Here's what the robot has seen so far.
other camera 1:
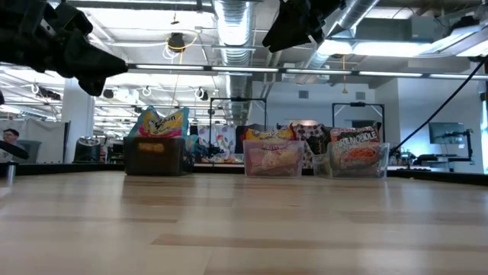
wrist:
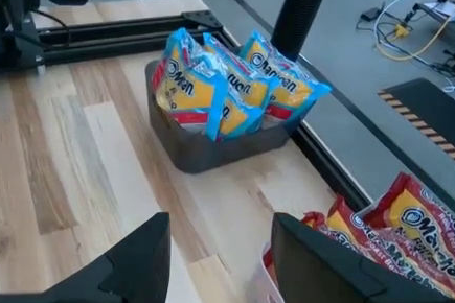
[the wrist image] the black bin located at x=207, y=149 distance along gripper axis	11.1 in
